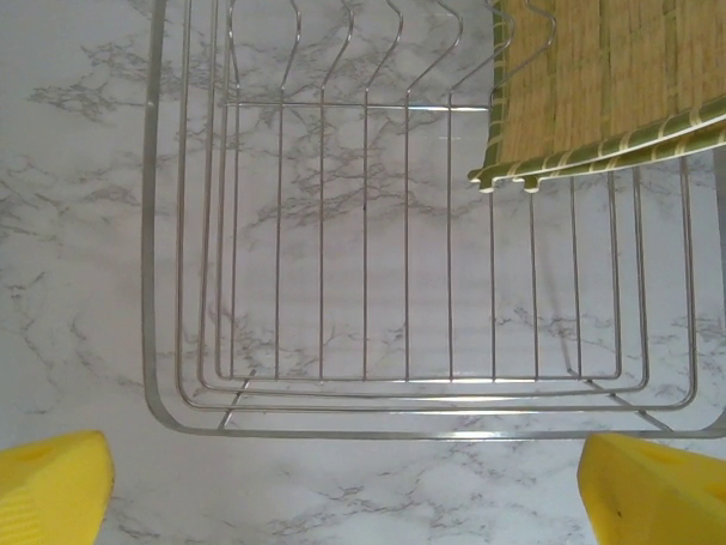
1. left/right distance from the fingertips to the square yellow grid-patterned plate at (606, 67)
Roughly is fine.
It's 6 inches to the right.
2. Estimate depth: the square yellow grid-patterned plate at (606, 67). Roughly is fine.
Depth: 10 inches.
